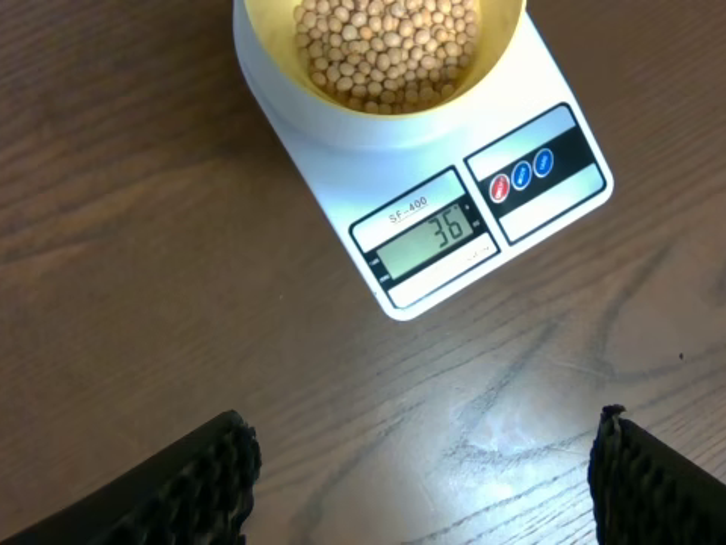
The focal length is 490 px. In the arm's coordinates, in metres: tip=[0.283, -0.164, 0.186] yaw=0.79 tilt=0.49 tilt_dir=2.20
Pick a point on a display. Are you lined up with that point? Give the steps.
Display: at (443, 229)
Where the gripper would land: (398, 339)
Error right in the image ≈ 0.024 m
Error up in the image ≈ 0.061 m
Image right, in the arm's axes = (cos(yaw), sin(yaw)) = (cos(0.79), sin(0.79)) = (0.704, 0.710)
Image up, in the arm's axes = (-sin(yaw), cos(yaw)) = (-0.710, 0.704)
Move = error right × image right + error up × image up = 0.024 × (0.704, 0.710) + 0.061 × (-0.710, 0.704) = (-0.026, 0.060) m
New position = tip + move = (0.283, -0.164) + (-0.026, 0.060) = (0.257, -0.104) m
Length of the move = √((-0.026)² + 0.060²) = 0.065 m
Lined up (within 0.02 m)? 0.065 ≥ 0.02, so no
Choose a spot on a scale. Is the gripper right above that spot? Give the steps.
Scale: at (446, 188)
Where the gripper would land: (398, 339)
Error right in the image ≈ 0.025 m
Error up in the image ≈ 0.084 m
Image right, in the arm's axes = (cos(yaw), sin(yaw)) = (cos(0.79), sin(0.79)) = (0.704, 0.710)
Image up, in the arm's axes = (-sin(yaw), cos(yaw)) = (-0.710, 0.704)
Move = error right × image right + error up × image up = 0.025 × (0.704, 0.710) + 0.084 × (-0.710, 0.704) = (-0.042, 0.077) m
New position = tip + move = (0.283, -0.164) + (-0.042, 0.077) = (0.241, -0.087) m
Length of the move = √((-0.042)² + 0.077²) = 0.088 m
Lined up (within 0.02 m)? 0.088 ≥ 0.02, so no
